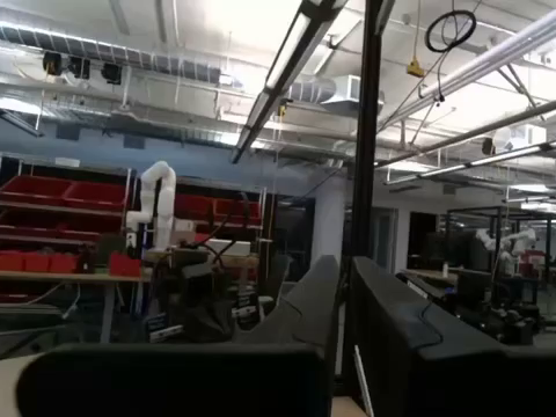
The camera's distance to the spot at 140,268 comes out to 276 cm.
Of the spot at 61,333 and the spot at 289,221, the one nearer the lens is the spot at 61,333.
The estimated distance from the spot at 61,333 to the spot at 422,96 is 358 cm.
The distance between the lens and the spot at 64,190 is 383 cm.
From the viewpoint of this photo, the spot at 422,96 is 281 cm away.
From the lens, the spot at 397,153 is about 437 cm away.
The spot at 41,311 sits 349 cm from the camera.
